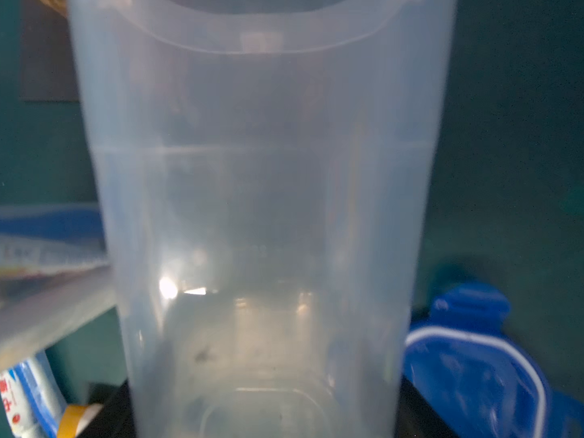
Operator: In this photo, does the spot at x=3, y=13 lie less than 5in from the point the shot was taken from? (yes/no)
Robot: no
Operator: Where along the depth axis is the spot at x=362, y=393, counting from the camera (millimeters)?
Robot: about 81mm
